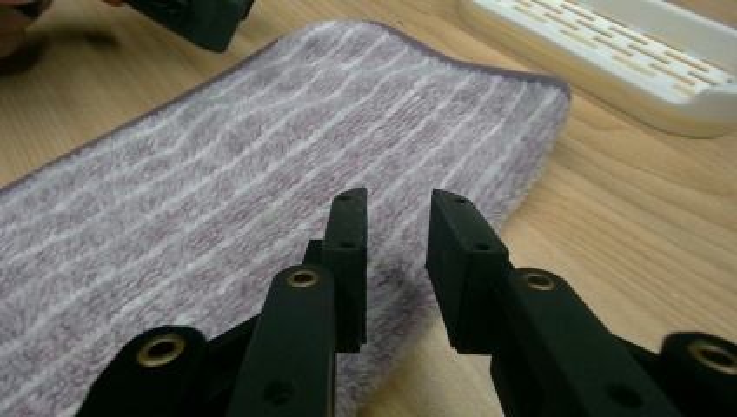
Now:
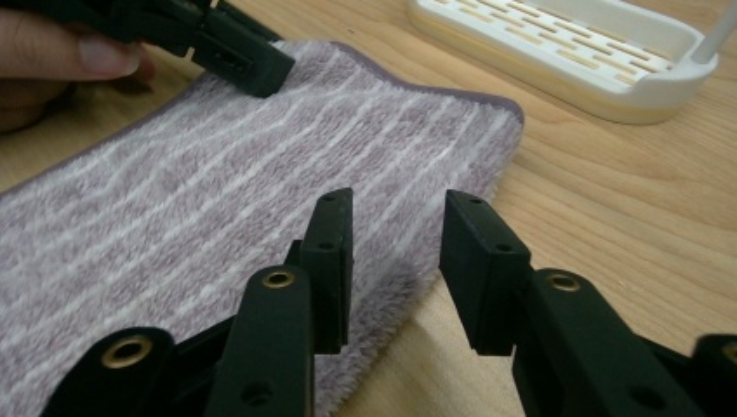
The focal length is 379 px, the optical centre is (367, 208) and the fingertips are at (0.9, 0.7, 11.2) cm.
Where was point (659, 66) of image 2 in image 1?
[719, 79]
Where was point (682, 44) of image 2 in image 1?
out of view
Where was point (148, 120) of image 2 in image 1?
[210, 85]
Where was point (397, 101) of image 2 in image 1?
[450, 81]
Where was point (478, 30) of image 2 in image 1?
[532, 29]
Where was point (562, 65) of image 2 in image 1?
[617, 70]
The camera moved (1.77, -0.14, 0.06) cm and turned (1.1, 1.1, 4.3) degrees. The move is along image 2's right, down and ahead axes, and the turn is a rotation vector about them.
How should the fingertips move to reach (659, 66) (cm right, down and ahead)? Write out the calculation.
Same point in image 1: (719, 79)
Lens distortion: small
Corrected for the turn = (719, 79) rotated by (-1.1, -1.1, -4.3) degrees = (693, 64)
Shift in x = 693 − 659 = 34 px
Pixels from centre = 693 − 367 = 326 px
Depth = (focal length × move right − pixels from centre × move ahead) ÷ shift = (379 × 1.77 − 326 × 0.06) ÷ 34 = (670.83 − 19.56) ÷ 34 = 651.27 ÷ 34 = 19.2 cm
Right of the camera ≈ 15.0 cm
Down from the camera ≈ -7.2 cm
From the fingertips = (right, down, depth) − fingertips = (15.0, -7.2, 19.2) − (0.9, 0.7, 11.2) = (14.1, -7.9, 8.0) cm
Between the fingers? no
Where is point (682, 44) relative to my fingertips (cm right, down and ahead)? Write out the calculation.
Same point in image 1: out of view, so can't triangulate
Depth by eye ≈ 18.9 cm
Right of the camera ≈ 15.8 cm
Down from the camera ≈ -8.3 cm
From the fingertips = (right, down, depth) − fingertips = (15.8, -8.3, 18.9) − (0.9, 0.7, 11.2) = (14.9, -9.0, 7.7) cm
Between the fingers? no
